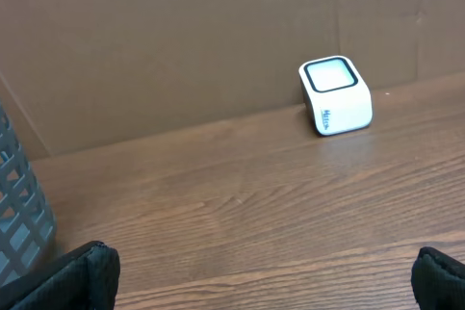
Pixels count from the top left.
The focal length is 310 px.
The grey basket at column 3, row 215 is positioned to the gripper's left.
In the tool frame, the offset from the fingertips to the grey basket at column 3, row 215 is 241 millimeters to the left, 109 millimeters down and 161 millimeters forward.
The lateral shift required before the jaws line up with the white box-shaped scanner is 112 millimeters to the right.
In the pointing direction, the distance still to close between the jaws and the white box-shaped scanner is 393 millimeters.
